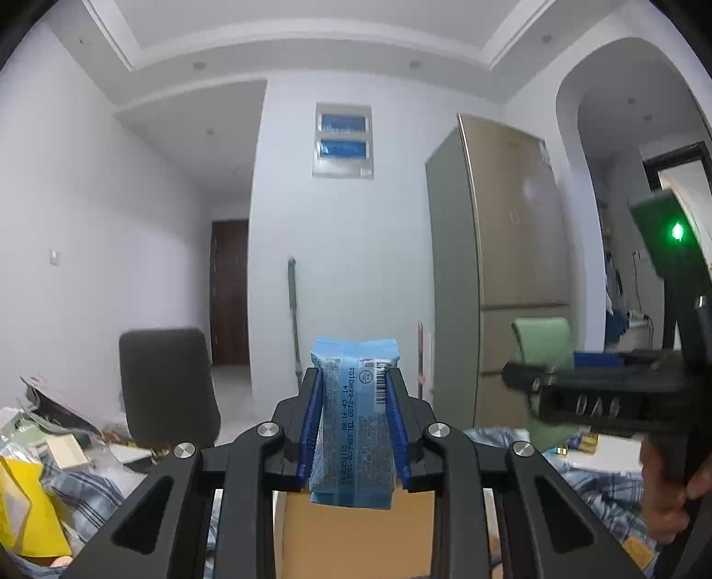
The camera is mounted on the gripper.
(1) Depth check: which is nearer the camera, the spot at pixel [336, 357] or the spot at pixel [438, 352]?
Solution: The spot at pixel [336, 357].
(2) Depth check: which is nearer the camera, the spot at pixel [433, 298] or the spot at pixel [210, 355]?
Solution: The spot at pixel [433, 298].
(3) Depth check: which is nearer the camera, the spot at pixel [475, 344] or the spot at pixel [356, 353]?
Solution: The spot at pixel [356, 353].
